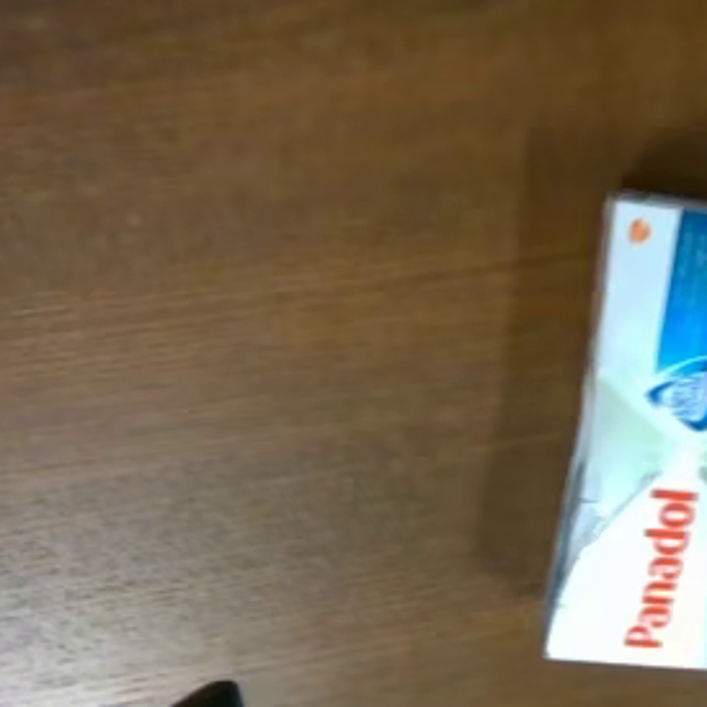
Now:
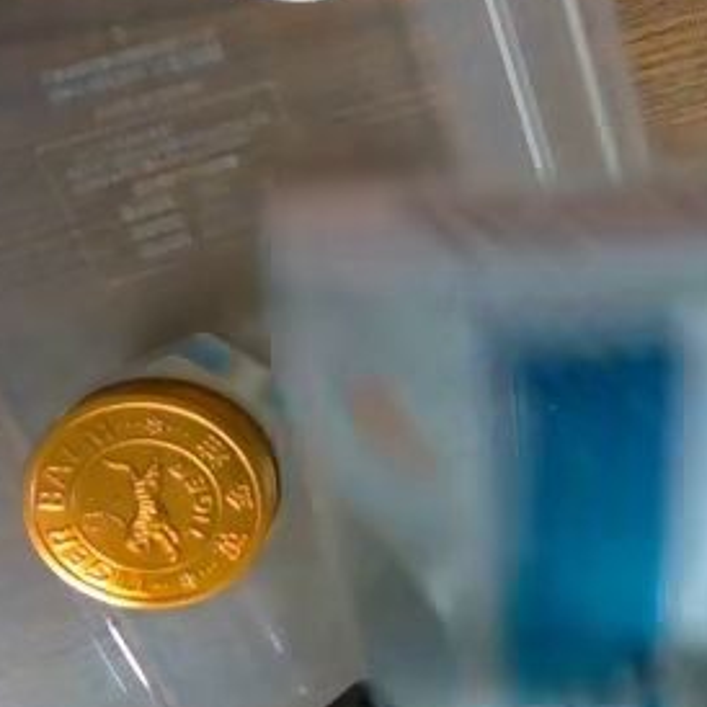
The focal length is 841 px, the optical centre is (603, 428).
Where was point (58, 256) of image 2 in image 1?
out of view
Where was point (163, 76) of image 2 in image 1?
out of view
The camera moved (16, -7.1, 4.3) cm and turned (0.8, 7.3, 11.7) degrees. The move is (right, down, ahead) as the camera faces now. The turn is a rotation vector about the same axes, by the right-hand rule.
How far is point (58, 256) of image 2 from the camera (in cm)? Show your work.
Match in image 1: out of view, so can't triangulate
Depth by eye: about 17.6 cm
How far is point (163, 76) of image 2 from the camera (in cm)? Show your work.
Match in image 1: out of view, so can't triangulate
Depth by eye: about 17.2 cm
